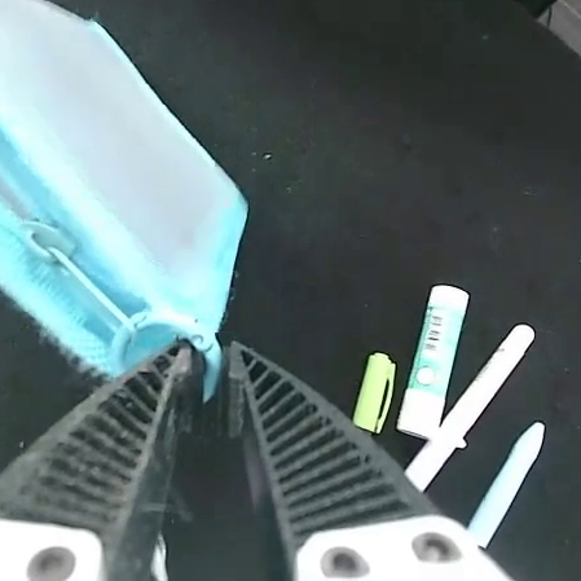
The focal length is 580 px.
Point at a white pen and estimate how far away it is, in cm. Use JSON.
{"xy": [478, 406], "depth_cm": 31.4}
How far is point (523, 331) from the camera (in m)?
0.329
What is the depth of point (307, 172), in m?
0.336
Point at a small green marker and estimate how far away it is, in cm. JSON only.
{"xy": [375, 394], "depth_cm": 30.9}
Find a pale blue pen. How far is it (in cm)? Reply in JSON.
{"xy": [506, 485], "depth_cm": 30.9}
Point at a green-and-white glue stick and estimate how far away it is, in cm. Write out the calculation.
Position in the image: (432, 361)
Edge pixels: (415, 436), (453, 286)
Size in the image = √((453 - 415)² + (436 - 286)²) = 155 px
Real size ≈ 8.3 cm
Distance from the camera = focal length × real size / size in the image = 580 × 8.3 / 155 = 31.1 cm
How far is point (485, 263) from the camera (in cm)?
33.8
